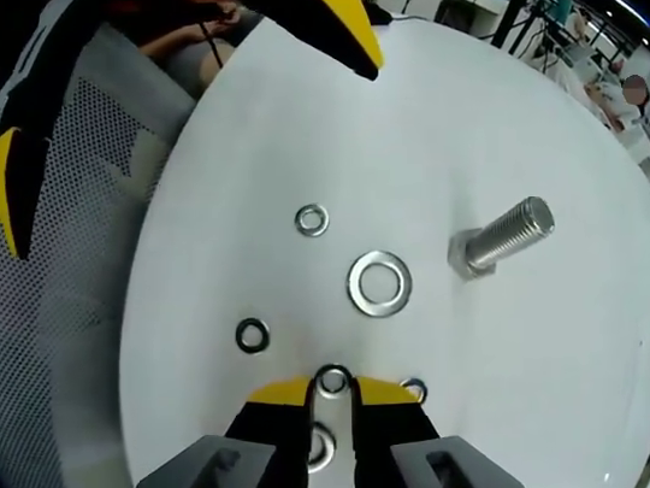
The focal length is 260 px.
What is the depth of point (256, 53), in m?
0.19
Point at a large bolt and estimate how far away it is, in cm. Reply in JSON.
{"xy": [525, 224], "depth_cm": 8.0}
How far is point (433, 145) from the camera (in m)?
0.16
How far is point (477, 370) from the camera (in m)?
0.12
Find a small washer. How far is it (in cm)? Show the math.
Pixel: (308, 230)
Endpoints: (295, 220), (328, 220)
Size in the image = 328 - 295 = 33 px
True size ≈ 1.9 cm
Distance from the camera = focal length × true size / size in the image = 260 × 1.9 / 33 = 15.0 cm
